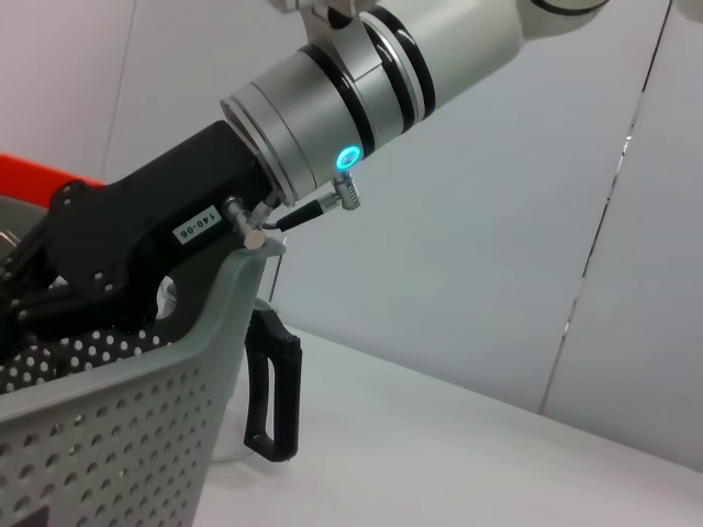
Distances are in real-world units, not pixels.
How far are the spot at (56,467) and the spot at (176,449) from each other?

8 cm

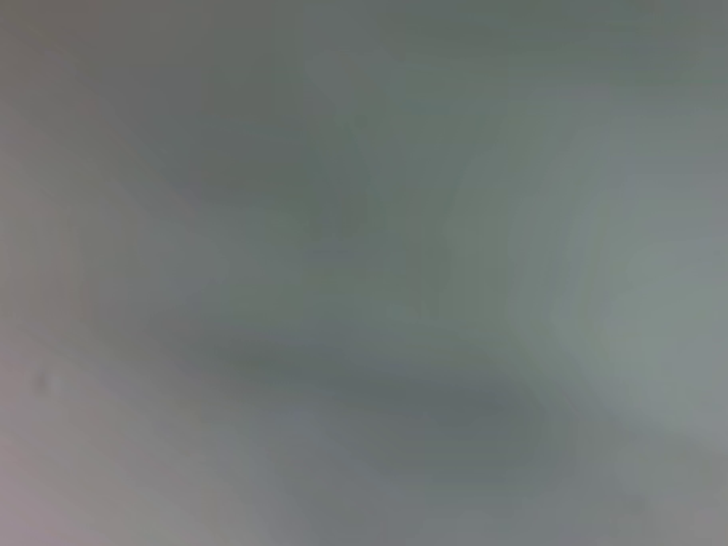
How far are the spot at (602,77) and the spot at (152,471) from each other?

13 cm

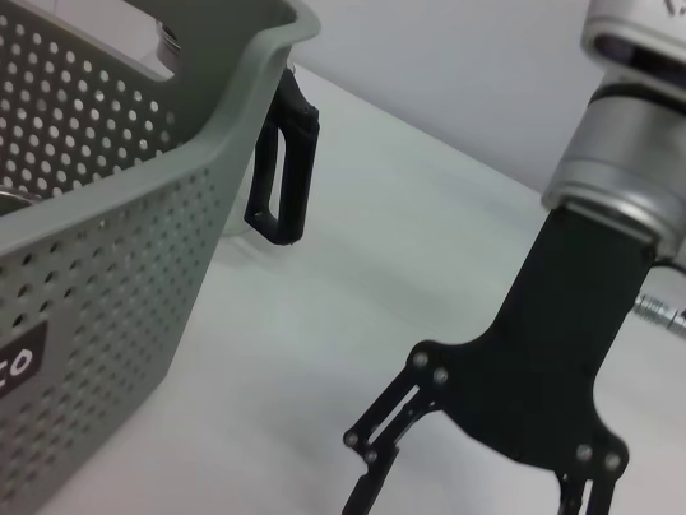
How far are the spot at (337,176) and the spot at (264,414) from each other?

33 cm

